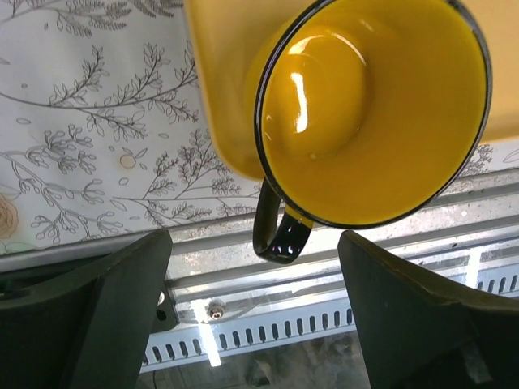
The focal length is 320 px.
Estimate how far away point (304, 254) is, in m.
0.24
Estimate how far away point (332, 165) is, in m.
0.18
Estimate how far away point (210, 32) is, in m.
0.17
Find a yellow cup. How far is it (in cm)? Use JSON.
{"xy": [370, 101], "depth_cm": 18.3}
